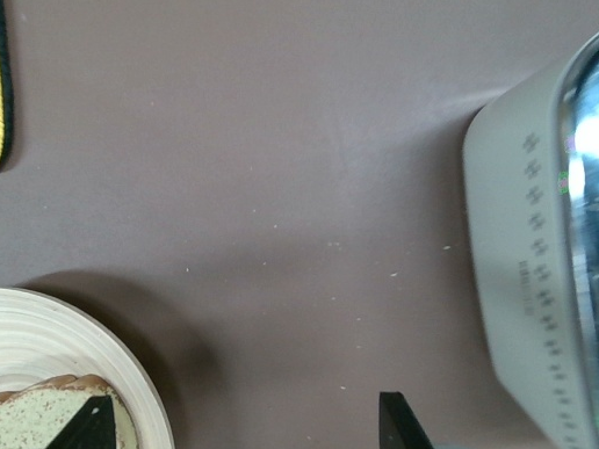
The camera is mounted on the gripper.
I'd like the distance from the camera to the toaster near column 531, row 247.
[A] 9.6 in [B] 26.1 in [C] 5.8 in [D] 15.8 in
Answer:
A
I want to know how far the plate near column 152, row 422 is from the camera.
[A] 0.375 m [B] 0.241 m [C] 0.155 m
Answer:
A
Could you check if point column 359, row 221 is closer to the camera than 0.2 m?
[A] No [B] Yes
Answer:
A
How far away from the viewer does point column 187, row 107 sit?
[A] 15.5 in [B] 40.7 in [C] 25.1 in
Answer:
A
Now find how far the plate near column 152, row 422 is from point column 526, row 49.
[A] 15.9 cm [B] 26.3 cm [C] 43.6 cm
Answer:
C
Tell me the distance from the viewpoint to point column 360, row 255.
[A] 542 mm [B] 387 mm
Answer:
B
